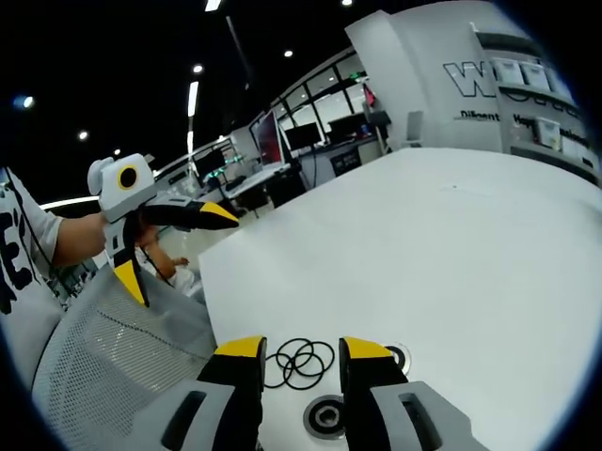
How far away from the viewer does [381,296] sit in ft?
0.729

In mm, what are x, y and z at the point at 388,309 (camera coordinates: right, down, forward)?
(98, 80, 201)

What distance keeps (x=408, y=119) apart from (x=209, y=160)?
3349 millimetres

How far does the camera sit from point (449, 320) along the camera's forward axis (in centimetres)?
15.3

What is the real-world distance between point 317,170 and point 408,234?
1.977m

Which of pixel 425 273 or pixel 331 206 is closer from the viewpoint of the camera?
pixel 425 273

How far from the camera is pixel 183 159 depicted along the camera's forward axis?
4.335 metres

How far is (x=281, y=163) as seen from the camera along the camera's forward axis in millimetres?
729

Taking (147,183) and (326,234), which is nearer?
(147,183)

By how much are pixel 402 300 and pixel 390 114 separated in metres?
2.596

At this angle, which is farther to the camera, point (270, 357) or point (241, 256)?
point (241, 256)

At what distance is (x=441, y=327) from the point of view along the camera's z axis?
5.99 inches

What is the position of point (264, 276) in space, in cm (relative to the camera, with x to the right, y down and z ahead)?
(-6.7, 6.7, 34.6)

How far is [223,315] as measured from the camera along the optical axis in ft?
0.944

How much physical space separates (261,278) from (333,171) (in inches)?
78.27

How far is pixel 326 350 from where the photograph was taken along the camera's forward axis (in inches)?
7.29

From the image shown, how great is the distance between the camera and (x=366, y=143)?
2.165m
